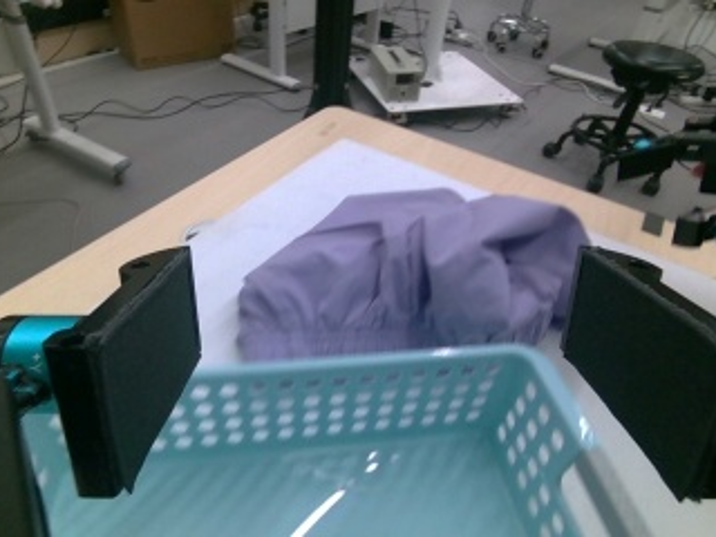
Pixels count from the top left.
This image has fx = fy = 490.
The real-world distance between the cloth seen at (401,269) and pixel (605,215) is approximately 348mm.
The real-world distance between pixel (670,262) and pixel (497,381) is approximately 321mm.
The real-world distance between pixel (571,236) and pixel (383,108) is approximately 1866mm.
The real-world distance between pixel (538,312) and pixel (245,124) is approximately 1819mm.
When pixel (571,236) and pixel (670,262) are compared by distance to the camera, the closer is pixel (571,236).
